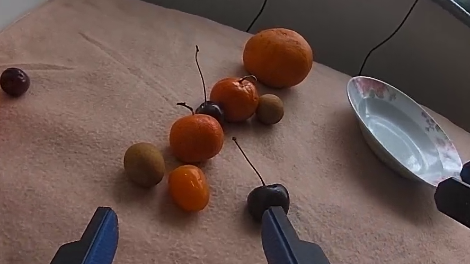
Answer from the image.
Would a 0.04 m slot accommodate the small orange fruit at (277, 56) widthwise?
[A] Yes [B] No
[B] No
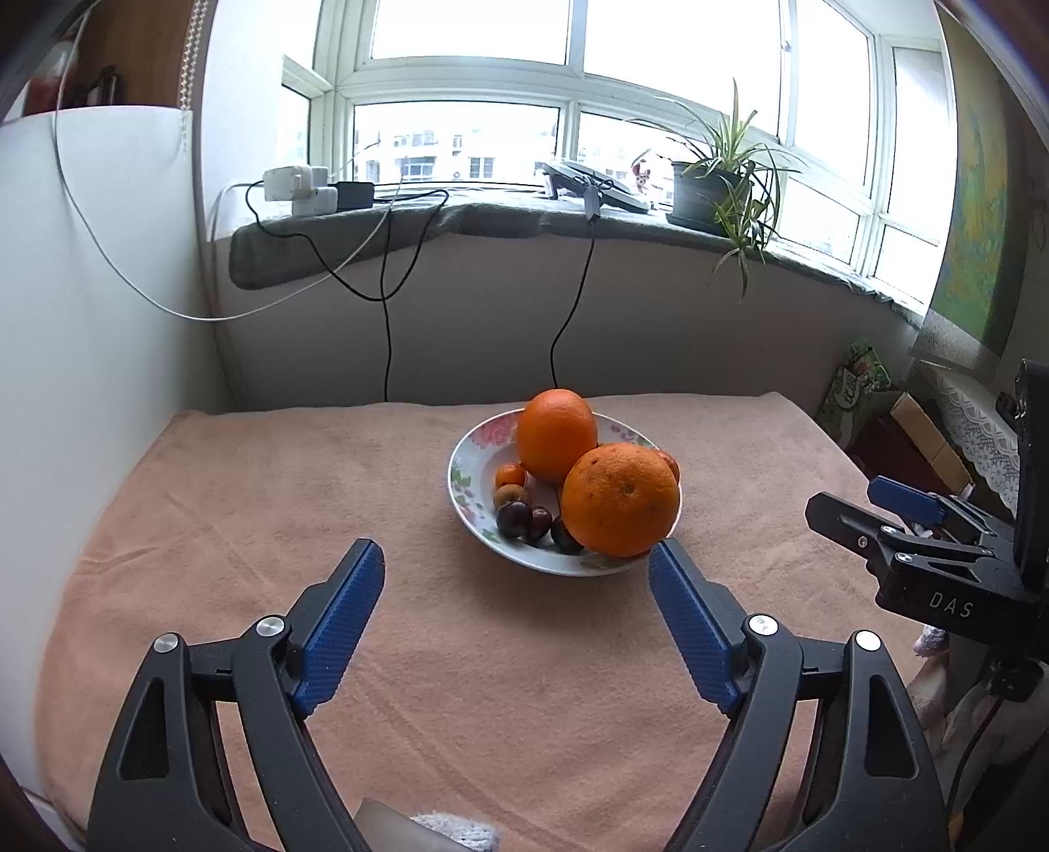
Would a 0.11 m slot accommodate the orange at (621, 495) widthwise?
[A] No [B] Yes
[B] Yes
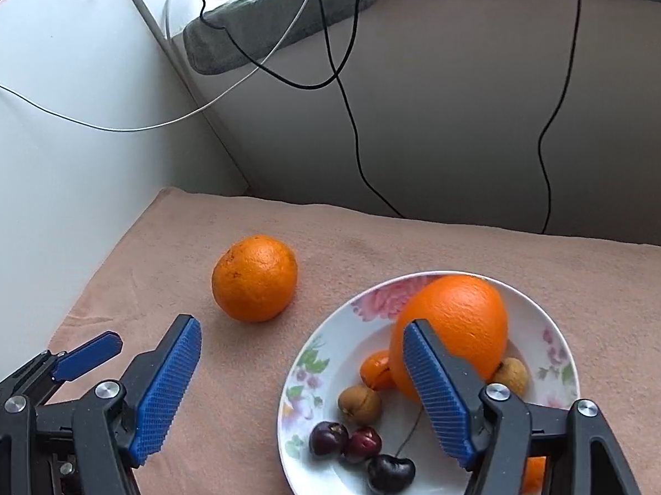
Would a 0.05 m slot accommodate the large orange at (255, 277) widthwise?
[A] Yes [B] No
[B] No
